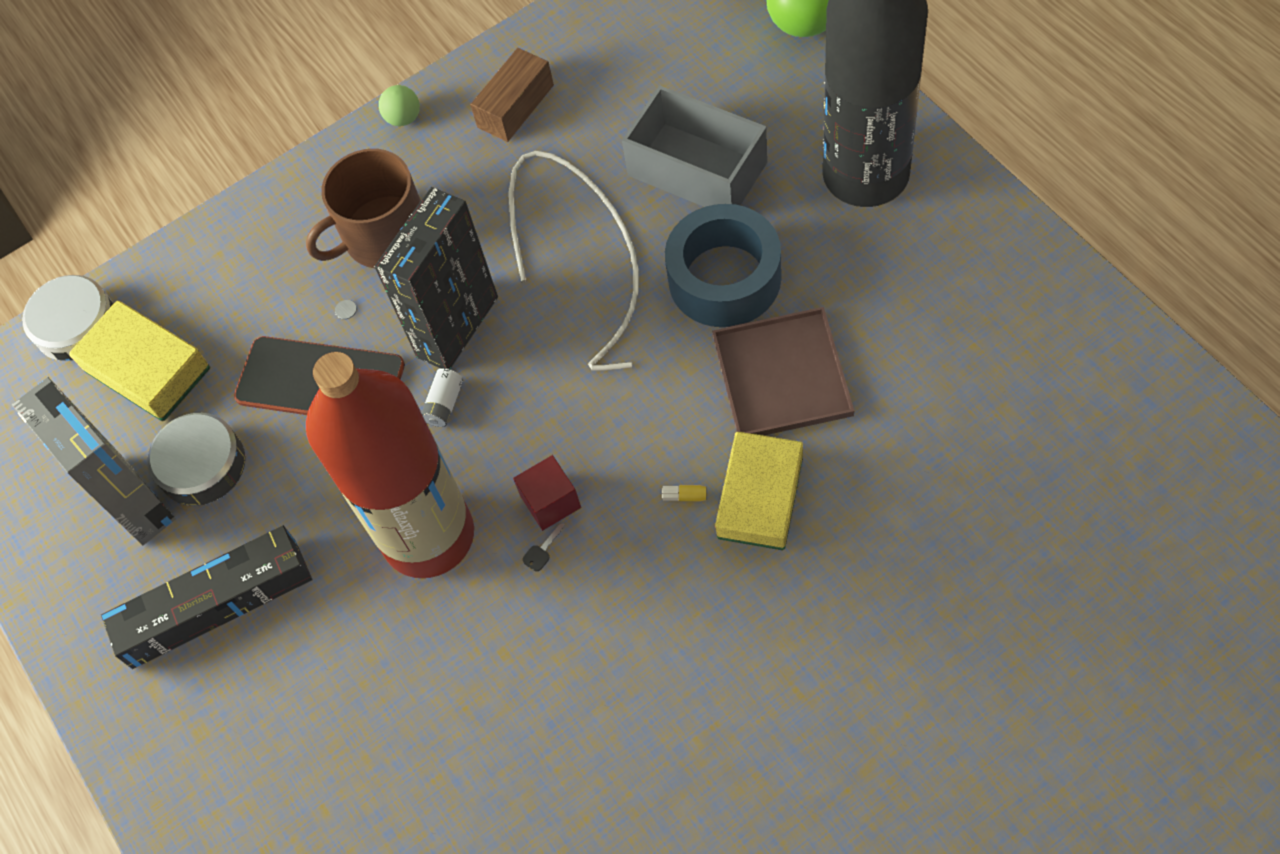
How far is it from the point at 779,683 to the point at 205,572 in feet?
1.701

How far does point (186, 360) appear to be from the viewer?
1.427 m

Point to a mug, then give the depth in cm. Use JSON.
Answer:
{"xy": [365, 197], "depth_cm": 152.5}

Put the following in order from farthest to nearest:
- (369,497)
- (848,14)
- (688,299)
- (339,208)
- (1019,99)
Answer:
(1019,99) > (339,208) > (688,299) > (848,14) > (369,497)

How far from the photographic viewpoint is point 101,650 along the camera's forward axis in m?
1.339

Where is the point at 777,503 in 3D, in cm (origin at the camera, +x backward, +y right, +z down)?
(-130.8, 12.2, 6.8)

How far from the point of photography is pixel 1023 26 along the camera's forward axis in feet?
8.496

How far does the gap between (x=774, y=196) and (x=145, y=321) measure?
636 mm

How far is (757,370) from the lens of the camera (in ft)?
4.599

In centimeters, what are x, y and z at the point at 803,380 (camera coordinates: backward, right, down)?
(-139.2, 15.4, -4.4)

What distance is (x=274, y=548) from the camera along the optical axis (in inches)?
52.16

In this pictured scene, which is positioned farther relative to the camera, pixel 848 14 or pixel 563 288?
pixel 563 288

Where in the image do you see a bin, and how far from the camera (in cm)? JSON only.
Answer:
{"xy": [695, 149], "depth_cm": 152.6}

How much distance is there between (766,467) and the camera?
1.325 meters

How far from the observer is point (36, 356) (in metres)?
1.491

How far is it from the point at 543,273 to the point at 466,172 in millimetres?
155

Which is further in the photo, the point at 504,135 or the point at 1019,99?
the point at 1019,99

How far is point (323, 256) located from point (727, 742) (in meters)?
0.627

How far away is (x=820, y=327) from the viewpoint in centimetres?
141.6
